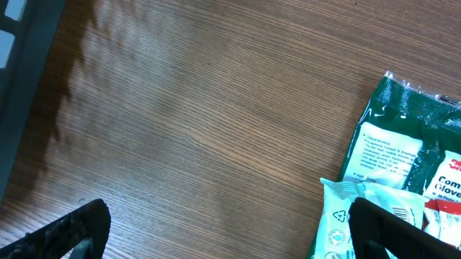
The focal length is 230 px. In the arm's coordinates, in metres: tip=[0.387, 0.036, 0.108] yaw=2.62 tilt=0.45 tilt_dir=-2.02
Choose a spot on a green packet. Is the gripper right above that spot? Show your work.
Green packet: pixel (405, 142)
Where the gripper would land: (234, 166)
Offset right in the picture ≈ 0.147 m
Offset up in the picture ≈ 0.023 m
Picture right, in the arm's axes = (cos(yaw), sin(yaw)) = (cos(2.62), sin(2.62)) = (-0.867, 0.498)
Picture up, in the arm's axes = (-sin(yaw), cos(yaw)) = (-0.498, -0.867)
Move = offset right × picture right + offset up × picture up = 0.147 × (-0.867, 0.498) + 0.023 × (-0.498, -0.867) = (-0.139, 0.053) m
New position = tip + move = (0.387, 0.036) + (-0.139, 0.053) = (0.248, 0.089) m
Length of the move = √((-0.139)² + 0.053²) = 0.149 m
Lined up (within 0.02 m)? 0.149 ≥ 0.02, so no
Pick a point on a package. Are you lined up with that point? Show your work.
Package: pixel (402, 202)
Where the gripper would land: (234, 166)
Offset right in the picture ≈ 0.134 m
Offset up in the picture ≈ -0.024 m
Picture right, in the arm's axes = (cos(yaw), sin(yaw)) = (cos(2.62), sin(2.62)) = (-0.867, 0.498)
Picture up, in the arm's axes = (-sin(yaw), cos(yaw)) = (-0.498, -0.867)
Move = offset right × picture right + offset up × picture up = 0.134 × (-0.867, 0.498) + (-0.024) × (-0.498, -0.867) = (-0.104, 0.088) m
New position = tip + move = (0.387, 0.036) + (-0.104, 0.088) = (0.283, 0.124) m
Length of the move = √((-0.104)² + 0.088²) = 0.136 m
Lined up (within 0.02 m)? 0.136 ≥ 0.02, so no
